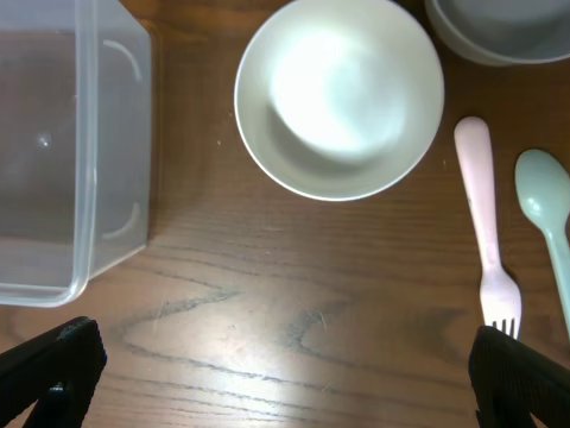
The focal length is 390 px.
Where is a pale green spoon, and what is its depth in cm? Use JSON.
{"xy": [543, 180], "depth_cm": 24.7}
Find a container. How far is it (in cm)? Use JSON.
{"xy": [29, 70], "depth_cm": 28.5}
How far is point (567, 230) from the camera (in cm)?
25.4
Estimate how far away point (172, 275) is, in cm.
28.9
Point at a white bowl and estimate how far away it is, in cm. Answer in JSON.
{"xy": [340, 94], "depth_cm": 26.2}
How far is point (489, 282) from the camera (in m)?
0.260
